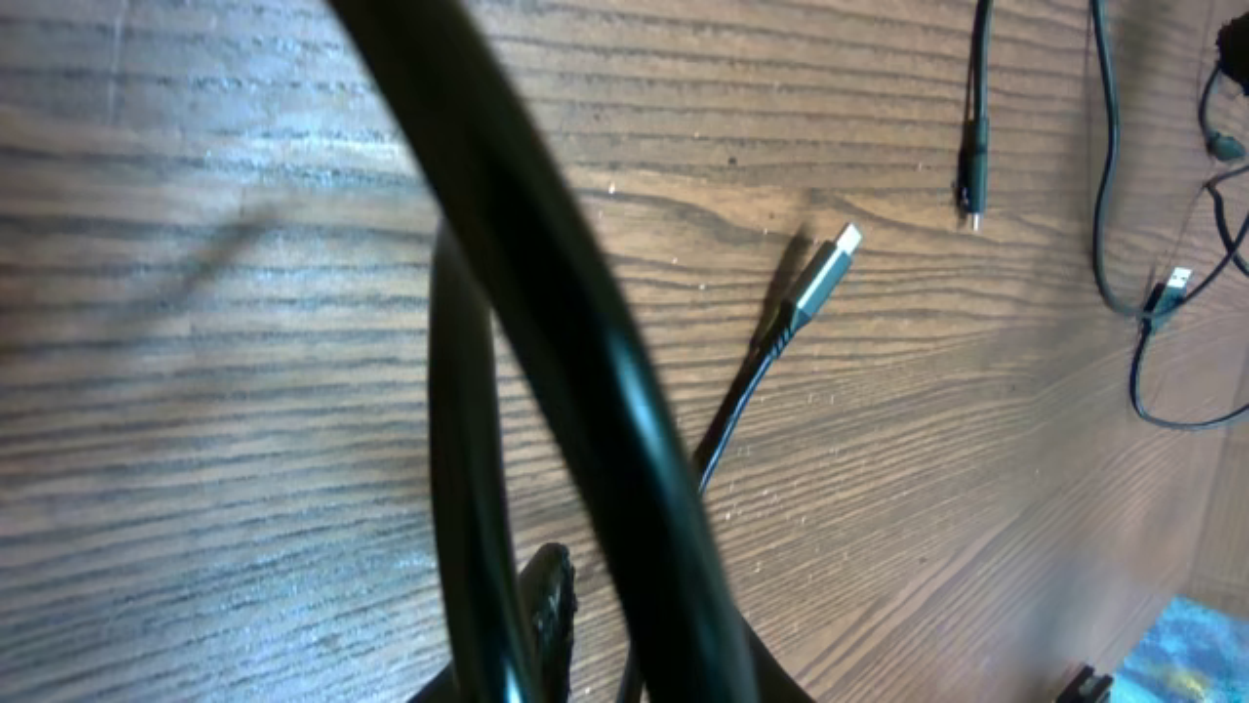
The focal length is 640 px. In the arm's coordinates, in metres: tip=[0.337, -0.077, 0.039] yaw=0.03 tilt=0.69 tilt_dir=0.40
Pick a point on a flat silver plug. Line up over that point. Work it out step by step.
Flat silver plug: pixel (818, 284)
Where the gripper would land: (473, 466)
Offset right in the picture ≈ 0.108 m
Offset up in the picture ≈ 0.033 m
Picture right, in the arm's axes = (cos(yaw), sin(yaw)) = (cos(0.03), sin(0.03)) = (1.000, 0.030)
Picture up, in the arm's axes = (-sin(yaw), cos(yaw)) = (-0.030, 1.000)
Move = offset right * picture right + offset up * picture up = 0.108 * (1.000, 0.030) + 0.033 * (-0.030, 1.000) = (0.107, 0.036) m
Goal = tip + move = (0.337, -0.077) + (0.107, 0.036) = (0.444, -0.041) m
Distance to move = sqrt(0.107^2 + 0.036^2) = 0.113 m
Lined up before the move (within 0.02 m)? 0.113 >= 0.02, so no
